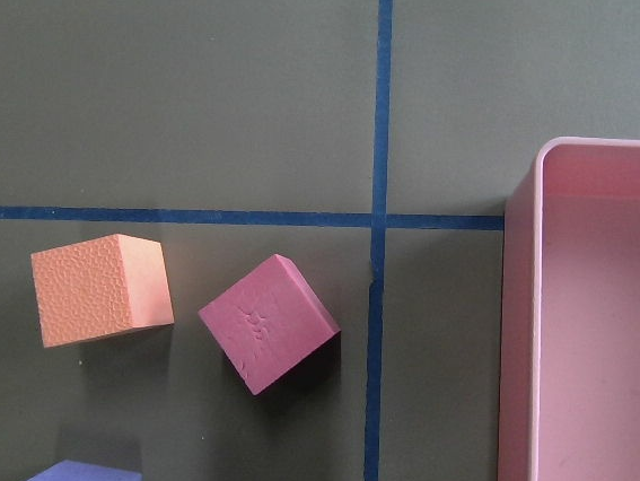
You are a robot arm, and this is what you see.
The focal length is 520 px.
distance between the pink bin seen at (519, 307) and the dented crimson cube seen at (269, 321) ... 0.146 m
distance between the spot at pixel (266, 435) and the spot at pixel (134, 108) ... 0.259 m
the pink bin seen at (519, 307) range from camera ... 0.294 m
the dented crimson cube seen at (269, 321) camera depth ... 0.314 m
